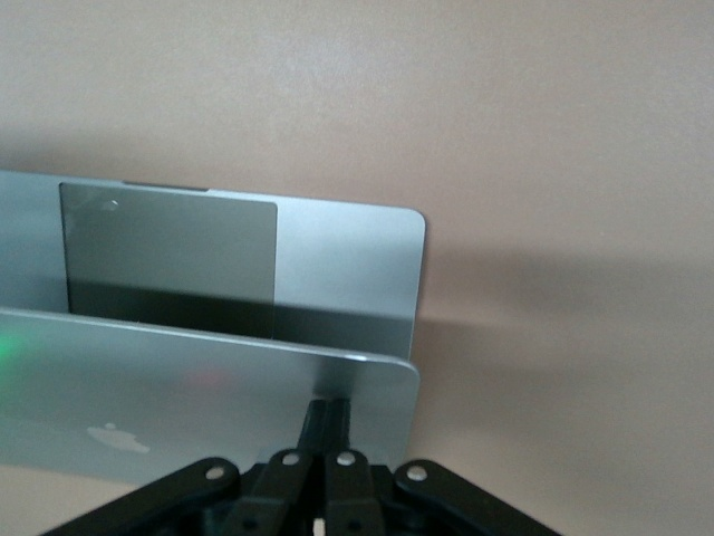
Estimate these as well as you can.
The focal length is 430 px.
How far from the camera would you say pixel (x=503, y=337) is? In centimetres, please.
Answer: About 25.7 centimetres
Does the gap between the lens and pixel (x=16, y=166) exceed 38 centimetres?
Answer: No
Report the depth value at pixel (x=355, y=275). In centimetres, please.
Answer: About 25.0 centimetres
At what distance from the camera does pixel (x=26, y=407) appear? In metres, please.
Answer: About 0.195 metres
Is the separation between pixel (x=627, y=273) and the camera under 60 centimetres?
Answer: Yes
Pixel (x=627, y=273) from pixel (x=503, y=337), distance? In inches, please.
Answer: About 3.0 inches
